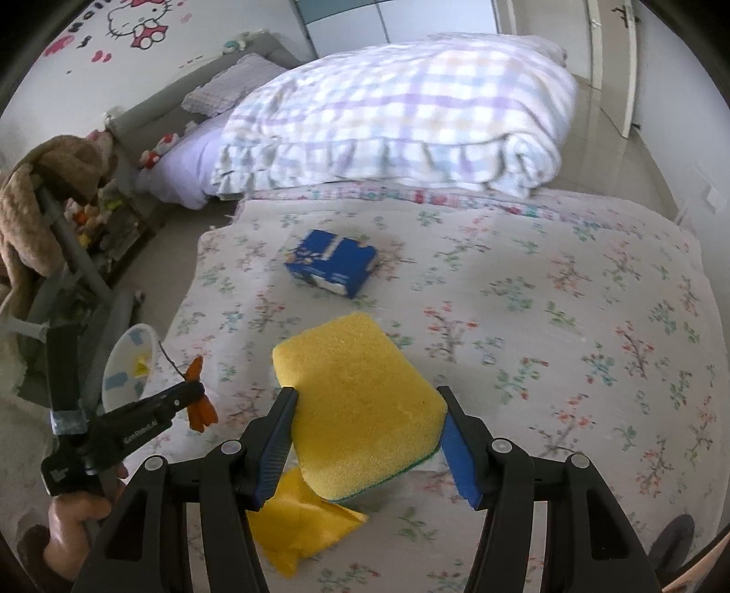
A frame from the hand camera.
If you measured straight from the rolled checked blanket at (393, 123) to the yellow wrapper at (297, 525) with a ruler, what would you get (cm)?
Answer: About 40.0 cm.
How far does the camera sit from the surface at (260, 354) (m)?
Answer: About 0.283 m.
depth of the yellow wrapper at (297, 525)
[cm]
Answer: About 14.7 cm.
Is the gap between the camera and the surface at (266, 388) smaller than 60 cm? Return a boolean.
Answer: True
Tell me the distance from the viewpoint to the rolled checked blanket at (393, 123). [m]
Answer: About 0.276 m.
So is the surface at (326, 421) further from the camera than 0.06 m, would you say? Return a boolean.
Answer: True
